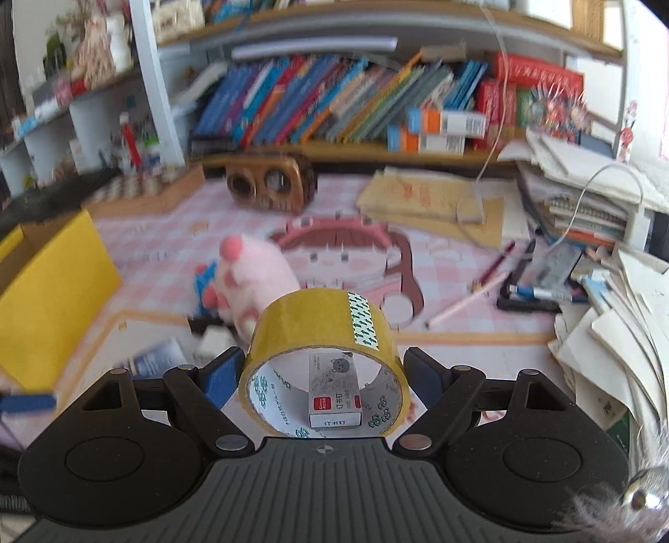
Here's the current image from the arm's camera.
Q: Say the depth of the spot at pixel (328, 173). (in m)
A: 0.569
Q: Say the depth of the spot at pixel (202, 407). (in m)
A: 0.069
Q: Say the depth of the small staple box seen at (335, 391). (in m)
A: 0.140
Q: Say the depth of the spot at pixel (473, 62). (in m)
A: 0.434
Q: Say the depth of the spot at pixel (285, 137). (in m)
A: 0.605
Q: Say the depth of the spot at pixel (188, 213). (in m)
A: 0.501
